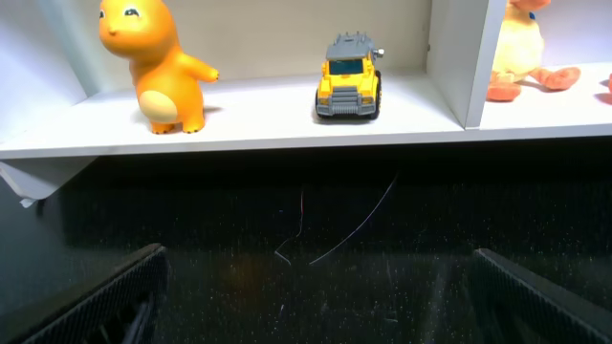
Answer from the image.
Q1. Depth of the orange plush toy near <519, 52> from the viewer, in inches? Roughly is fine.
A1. ~12 inches

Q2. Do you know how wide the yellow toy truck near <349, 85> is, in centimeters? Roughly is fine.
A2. ~6 centimeters

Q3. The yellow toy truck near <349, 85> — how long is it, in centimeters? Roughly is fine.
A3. ~8 centimeters

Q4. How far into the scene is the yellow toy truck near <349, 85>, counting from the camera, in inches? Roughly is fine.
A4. ~11 inches

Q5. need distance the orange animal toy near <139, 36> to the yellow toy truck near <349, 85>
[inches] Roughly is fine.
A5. ~8 inches

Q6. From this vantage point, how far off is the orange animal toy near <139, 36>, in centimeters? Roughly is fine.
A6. ~27 centimeters

